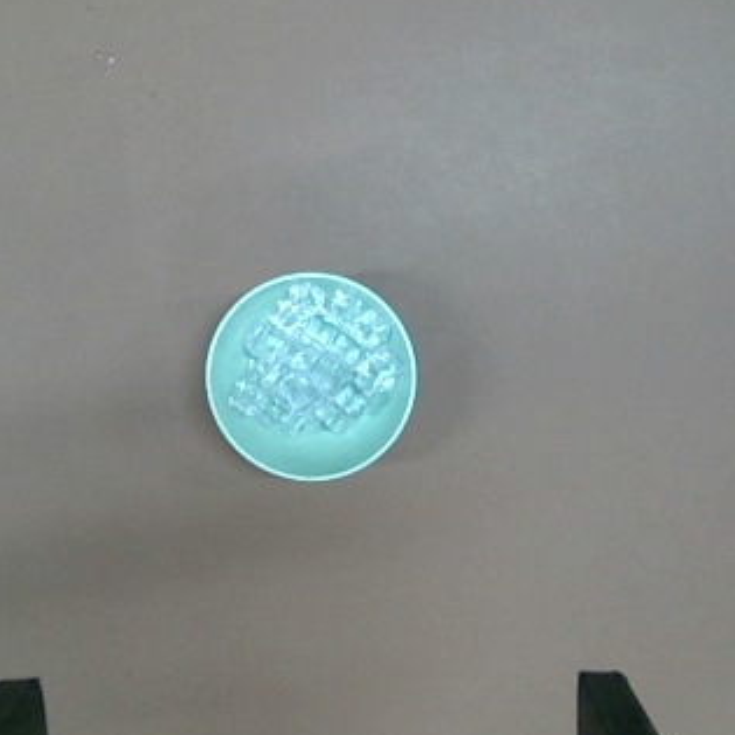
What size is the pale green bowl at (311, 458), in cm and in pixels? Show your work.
Real size ≈ 13.5 cm
Opposite edges: (238, 303), (386, 451)
Size in pixels = √((386 − 238)² + (451 − 303)²) = 209 px
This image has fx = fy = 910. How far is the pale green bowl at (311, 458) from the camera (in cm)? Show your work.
Distance = focal length × real size / size in pixels = 910 × 13.5 / 209 = 58.8 cm
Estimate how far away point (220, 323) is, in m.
0.573
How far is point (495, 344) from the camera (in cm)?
62.5
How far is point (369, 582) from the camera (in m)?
0.645
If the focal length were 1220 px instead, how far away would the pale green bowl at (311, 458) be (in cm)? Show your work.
Distance = focal length × real size / size in pixels = 1220 × 13.5 / 209 = 78.8 cm
